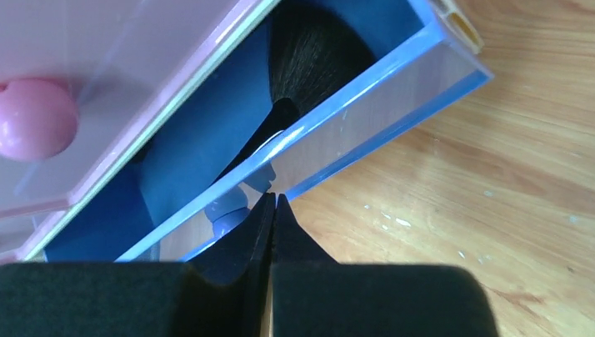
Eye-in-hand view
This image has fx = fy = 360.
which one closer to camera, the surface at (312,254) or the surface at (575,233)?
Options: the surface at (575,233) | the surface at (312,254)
the surface at (312,254)
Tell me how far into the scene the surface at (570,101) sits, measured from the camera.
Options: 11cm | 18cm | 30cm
18cm
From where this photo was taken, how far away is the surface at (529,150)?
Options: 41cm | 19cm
19cm
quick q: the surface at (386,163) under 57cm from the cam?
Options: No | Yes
Yes
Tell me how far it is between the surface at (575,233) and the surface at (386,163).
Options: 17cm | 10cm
10cm
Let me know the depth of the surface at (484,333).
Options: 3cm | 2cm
3cm
